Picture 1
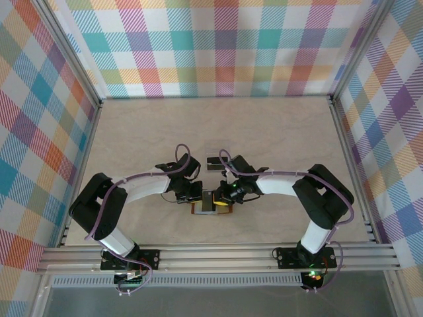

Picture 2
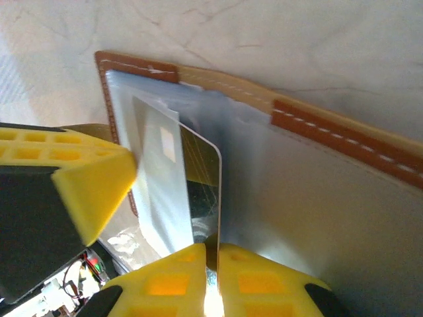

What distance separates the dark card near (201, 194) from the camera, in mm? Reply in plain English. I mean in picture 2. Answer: 93 millimetres or so.
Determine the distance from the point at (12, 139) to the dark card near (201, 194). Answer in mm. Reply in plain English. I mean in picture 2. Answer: Best guess: 85 millimetres.
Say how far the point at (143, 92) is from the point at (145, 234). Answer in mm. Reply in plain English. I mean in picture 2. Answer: Close to 98 millimetres.
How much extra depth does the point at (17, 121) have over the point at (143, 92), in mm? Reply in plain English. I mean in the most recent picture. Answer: Roughly 254 millimetres.
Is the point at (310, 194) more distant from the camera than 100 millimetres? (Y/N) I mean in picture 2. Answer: N
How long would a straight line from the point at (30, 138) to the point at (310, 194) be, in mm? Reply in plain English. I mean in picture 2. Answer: It's about 114 millimetres.
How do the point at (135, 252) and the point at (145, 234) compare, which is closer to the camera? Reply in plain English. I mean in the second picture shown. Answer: The point at (145, 234) sits closer.
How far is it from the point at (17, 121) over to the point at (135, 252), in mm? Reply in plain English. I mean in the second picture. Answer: 272 millimetres or so.
